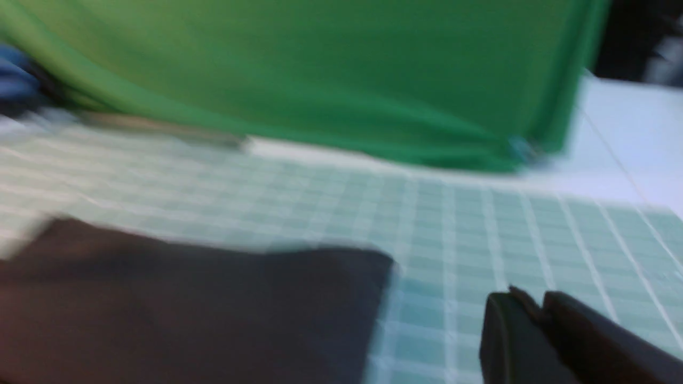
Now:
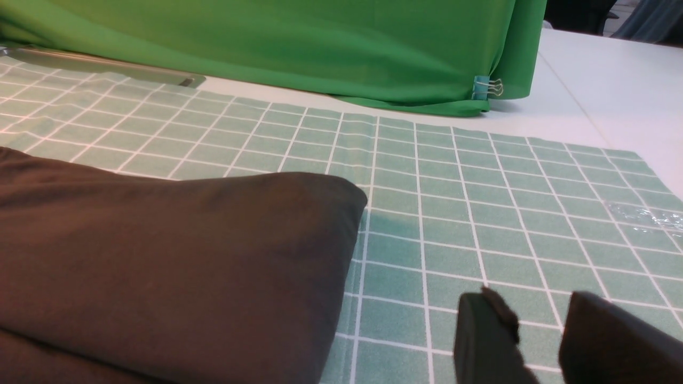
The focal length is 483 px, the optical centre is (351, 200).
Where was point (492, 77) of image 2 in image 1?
[524, 136]
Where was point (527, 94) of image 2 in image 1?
[564, 152]
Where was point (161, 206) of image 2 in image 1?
[207, 270]
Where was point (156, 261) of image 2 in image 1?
[201, 327]
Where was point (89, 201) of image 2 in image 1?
[142, 266]
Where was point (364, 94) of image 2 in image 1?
[399, 153]
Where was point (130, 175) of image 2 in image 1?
[180, 243]
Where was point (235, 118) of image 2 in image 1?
[276, 180]
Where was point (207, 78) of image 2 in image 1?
[251, 139]
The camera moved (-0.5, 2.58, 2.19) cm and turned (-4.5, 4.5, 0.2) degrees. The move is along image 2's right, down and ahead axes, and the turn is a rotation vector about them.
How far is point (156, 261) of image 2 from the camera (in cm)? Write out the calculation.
Match in image 1: (201, 327)
Lens distortion: small
Without the rotation = (201, 327) rotated by (4.5, -4.5, -0.2) degrees = (162, 291)
Disparity in y = 291 - 261 = 30 px
Pixels from centre = 291 - 200 = 91 px
Depth = (focal length × move down - pixels from centre × move ahead) / disparity = (483 × 2.58 - 91 × 2.19) / 30 = (1246.14 - 199.29) / 30 = 1046.85 / 30 = 34.9 cm
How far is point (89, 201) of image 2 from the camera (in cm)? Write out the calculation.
Match in image 1: (142, 266)
Lens distortion: small
Without the rotation = (142, 266) rotated by (4.5, -4.5, -0.2) degrees = (97, 230)
Disparity in y = 230 - 201 = 29 px
Pixels from centre = 230 - 200 = 30 px
Depth = (focal length × move down - pixels from centre × move ahead) / disparity = (483 × 2.58 - 30 × 2.19) / 29 = (1246.14 - 65.7) / 29 = 1180.44 / 29 = 40.7 cm
